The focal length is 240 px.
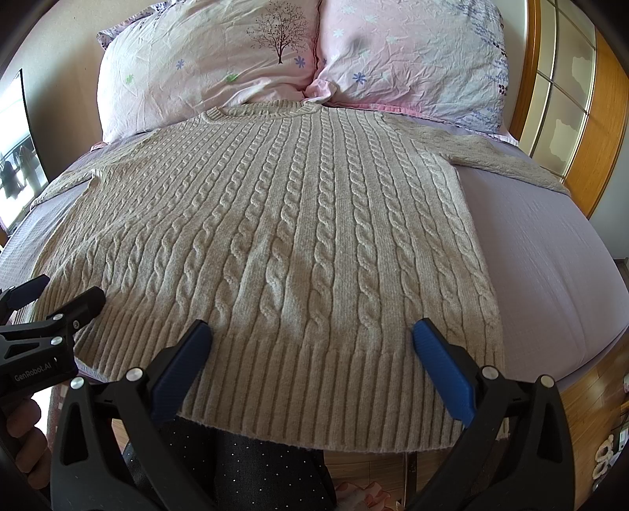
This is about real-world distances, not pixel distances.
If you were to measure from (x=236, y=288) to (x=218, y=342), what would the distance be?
0.03 meters

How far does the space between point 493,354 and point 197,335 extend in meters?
0.15

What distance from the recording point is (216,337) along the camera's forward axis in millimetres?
112

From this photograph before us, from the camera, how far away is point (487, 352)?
0.10 meters

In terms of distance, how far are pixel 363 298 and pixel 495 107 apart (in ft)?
1.75

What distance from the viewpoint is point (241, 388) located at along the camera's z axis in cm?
9.7

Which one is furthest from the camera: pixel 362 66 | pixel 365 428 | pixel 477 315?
pixel 362 66

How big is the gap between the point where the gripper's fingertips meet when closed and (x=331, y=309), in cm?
1.4

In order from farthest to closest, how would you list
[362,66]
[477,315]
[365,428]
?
1. [362,66]
2. [477,315]
3. [365,428]

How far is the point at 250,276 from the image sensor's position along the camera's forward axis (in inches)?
5.32

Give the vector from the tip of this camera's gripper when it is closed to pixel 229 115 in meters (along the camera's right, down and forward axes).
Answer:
(-0.148, -0.287, 0.228)

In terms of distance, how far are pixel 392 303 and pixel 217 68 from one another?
0.47 m

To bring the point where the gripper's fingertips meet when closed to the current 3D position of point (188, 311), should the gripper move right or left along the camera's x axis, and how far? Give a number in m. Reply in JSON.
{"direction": "left", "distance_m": 0.070}

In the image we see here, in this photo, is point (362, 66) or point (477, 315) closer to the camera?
point (477, 315)

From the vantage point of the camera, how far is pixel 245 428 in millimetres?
85

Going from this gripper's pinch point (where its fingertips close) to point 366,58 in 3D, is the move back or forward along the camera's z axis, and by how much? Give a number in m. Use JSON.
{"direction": "forward", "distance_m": 0.177}

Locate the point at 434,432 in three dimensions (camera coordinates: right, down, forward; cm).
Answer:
(5.6, 8.1, 8.0)

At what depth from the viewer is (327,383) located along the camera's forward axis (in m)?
0.10

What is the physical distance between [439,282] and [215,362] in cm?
13.2

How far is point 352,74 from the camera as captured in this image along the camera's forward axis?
343 mm

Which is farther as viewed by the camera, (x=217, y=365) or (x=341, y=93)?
(x=341, y=93)

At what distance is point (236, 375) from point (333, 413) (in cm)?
4.8

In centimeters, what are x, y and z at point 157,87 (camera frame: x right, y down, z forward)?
(-30.6, -33.7, 31.5)

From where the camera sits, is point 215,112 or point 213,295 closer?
point 213,295

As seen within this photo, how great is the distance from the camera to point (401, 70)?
0.31 m

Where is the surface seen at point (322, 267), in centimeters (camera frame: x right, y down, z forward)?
(0.5, 0.6, 14.1)

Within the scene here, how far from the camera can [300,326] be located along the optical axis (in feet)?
0.38
